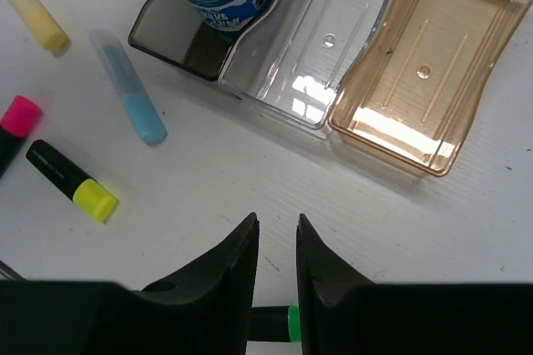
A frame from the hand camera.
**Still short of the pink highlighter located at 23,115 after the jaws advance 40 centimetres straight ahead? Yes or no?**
no

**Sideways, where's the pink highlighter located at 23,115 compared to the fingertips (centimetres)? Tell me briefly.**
25 centimetres to the left to line up with the pink highlighter located at 23,115.

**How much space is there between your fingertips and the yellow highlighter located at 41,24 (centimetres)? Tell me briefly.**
approx 34 centimetres

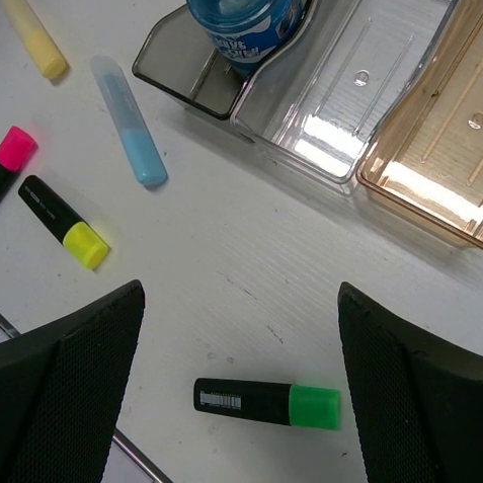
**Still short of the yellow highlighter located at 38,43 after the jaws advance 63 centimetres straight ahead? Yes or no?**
no

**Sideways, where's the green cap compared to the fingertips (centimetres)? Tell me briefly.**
4 centimetres to the right to line up with the green cap.

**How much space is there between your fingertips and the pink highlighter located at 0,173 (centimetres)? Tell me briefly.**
approx 31 centimetres

